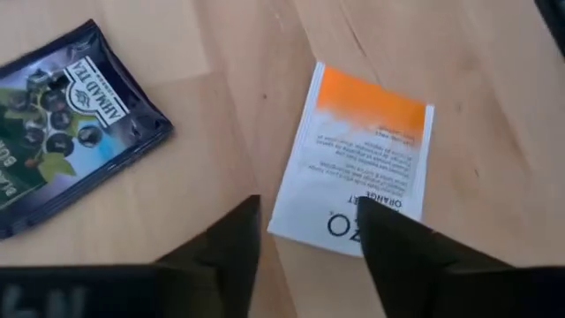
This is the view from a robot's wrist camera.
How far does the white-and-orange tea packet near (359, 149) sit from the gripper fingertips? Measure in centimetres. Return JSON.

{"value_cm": 4.3}

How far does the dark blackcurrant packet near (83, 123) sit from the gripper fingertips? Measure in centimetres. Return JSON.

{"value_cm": 10.1}

